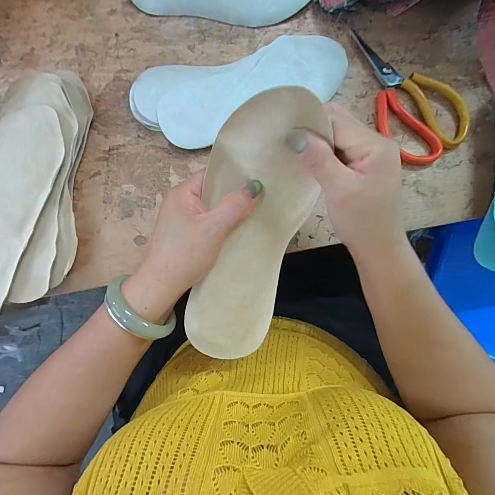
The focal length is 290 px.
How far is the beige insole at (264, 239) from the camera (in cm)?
24.2
